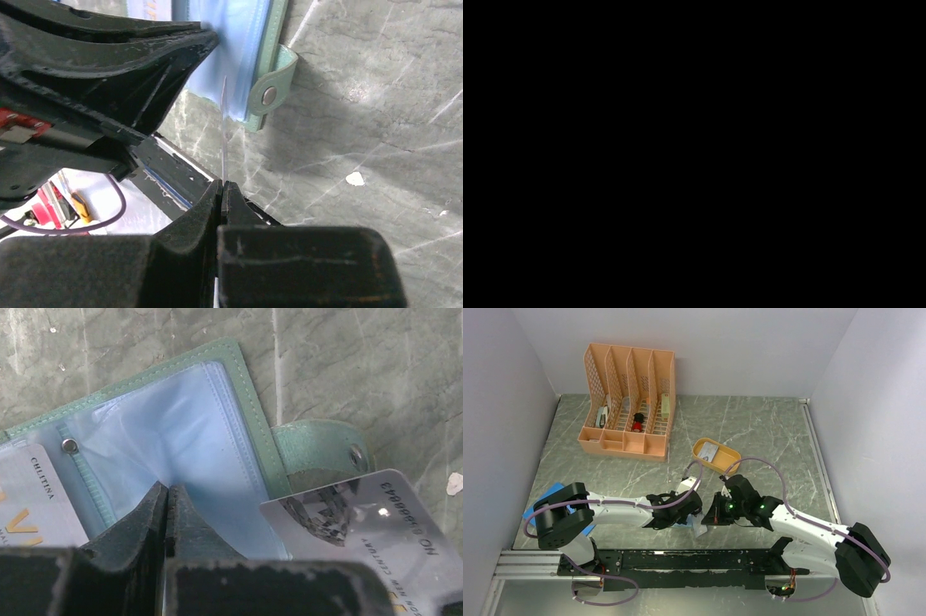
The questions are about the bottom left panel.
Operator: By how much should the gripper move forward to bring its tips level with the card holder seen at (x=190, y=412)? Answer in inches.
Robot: 1.0 inches
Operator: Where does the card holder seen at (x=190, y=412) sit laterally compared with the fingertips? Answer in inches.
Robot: right: 0.3 inches
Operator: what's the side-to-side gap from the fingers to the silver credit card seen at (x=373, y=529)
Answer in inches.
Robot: right: 2.4 inches
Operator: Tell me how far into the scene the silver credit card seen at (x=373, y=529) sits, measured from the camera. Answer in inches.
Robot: 4.1 inches
